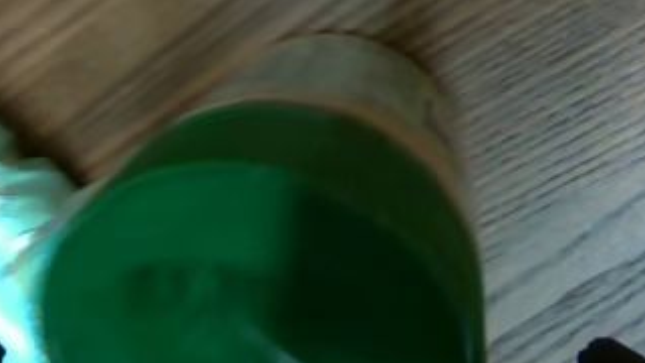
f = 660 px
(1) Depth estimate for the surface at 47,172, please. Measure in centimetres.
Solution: About 17.0 cm.
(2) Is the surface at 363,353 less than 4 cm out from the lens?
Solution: No.
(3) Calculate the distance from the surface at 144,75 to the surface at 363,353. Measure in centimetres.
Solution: About 10.9 cm.
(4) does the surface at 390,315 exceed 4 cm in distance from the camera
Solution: Yes.
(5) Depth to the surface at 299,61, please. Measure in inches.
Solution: About 5.4 in.
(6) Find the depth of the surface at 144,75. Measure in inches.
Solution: About 6.7 in.
